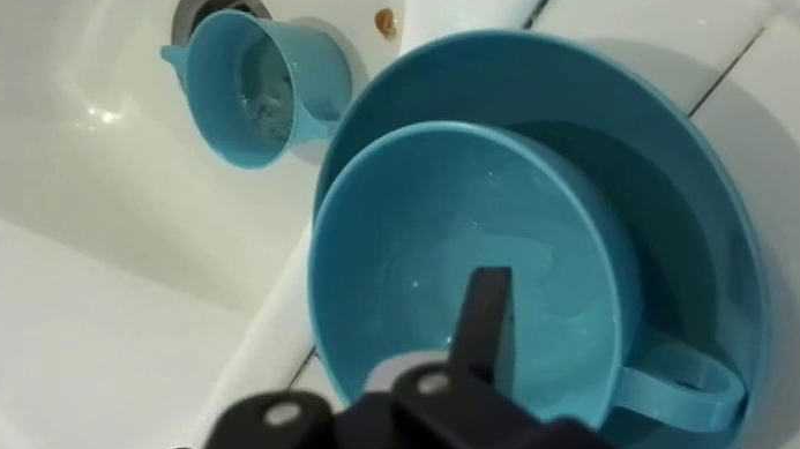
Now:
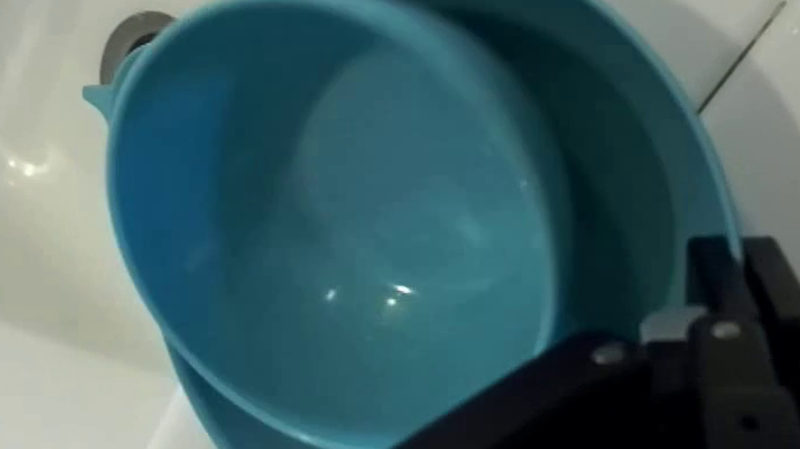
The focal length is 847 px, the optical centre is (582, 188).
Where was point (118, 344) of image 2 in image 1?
[188, 277]
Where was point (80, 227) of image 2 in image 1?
[153, 171]
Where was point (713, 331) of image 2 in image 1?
on the gripper
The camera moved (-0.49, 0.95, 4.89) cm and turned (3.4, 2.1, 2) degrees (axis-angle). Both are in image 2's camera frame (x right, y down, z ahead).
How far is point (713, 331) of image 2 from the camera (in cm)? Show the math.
In image 1: it moves with the camera, so can't triangulate
Depth ≈ 12.7 cm
